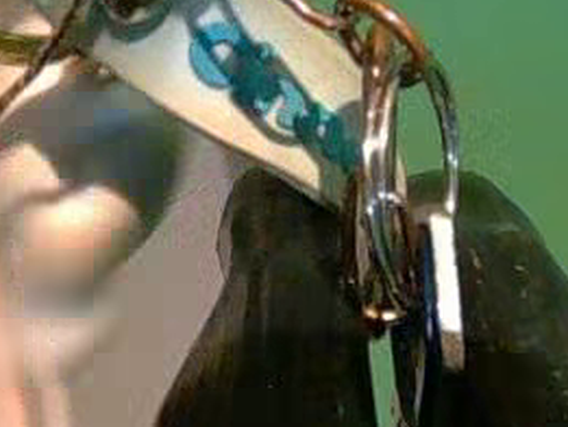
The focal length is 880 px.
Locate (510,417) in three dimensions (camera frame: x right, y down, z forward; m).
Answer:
(0.016, 0.015, 0.065)

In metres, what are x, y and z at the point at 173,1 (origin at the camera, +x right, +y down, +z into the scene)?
(-0.010, -0.020, 0.080)

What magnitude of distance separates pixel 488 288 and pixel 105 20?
4.1cm

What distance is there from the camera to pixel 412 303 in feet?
0.246

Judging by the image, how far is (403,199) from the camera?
7.7cm

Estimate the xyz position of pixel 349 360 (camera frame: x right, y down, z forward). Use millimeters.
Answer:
(5, 11, 69)

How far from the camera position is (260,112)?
0.081 m

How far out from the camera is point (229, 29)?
0.265 feet

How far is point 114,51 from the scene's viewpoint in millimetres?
79

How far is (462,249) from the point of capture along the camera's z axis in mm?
73

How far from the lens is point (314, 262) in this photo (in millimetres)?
75

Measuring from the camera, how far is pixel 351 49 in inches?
3.29

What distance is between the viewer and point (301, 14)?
8.1 centimetres
